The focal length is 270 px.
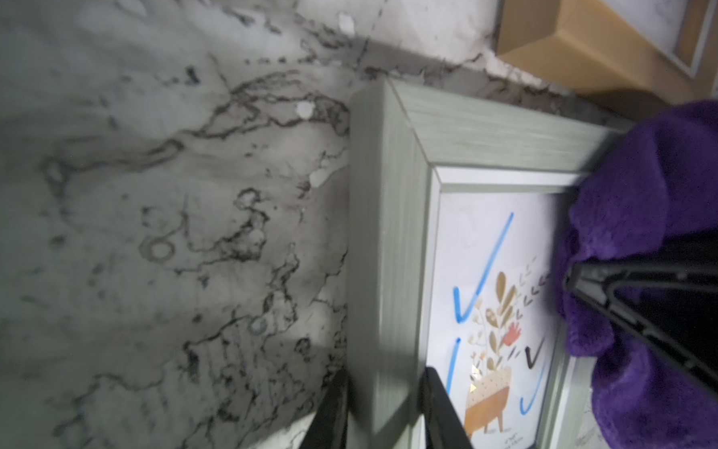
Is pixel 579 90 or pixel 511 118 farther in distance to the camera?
pixel 579 90

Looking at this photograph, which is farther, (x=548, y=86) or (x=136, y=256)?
(x=548, y=86)

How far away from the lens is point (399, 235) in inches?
2.73

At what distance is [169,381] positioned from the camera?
71 millimetres

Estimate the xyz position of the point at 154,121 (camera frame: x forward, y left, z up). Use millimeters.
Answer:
(59, 42, 20)

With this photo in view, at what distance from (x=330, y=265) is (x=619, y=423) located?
0.459ft

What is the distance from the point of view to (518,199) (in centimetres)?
9.5

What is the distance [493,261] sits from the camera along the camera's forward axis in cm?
9.7

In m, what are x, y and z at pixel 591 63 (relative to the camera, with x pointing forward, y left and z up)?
(0.087, -0.079, 0.051)

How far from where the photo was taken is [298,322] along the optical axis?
81mm

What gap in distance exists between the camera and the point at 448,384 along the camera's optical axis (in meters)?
0.099

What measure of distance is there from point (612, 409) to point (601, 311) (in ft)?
0.150

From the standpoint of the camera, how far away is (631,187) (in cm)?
8.4

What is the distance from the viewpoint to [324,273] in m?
0.081

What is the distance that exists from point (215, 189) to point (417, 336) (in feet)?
0.212

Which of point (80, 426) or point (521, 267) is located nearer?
point (80, 426)

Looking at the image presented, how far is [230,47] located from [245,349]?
70mm

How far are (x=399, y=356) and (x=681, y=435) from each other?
0.405 ft

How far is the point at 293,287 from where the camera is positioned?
7.8 centimetres

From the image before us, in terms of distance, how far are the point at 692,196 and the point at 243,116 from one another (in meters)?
0.132

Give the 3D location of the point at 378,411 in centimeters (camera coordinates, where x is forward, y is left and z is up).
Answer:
(7.3, -0.5, -4.8)
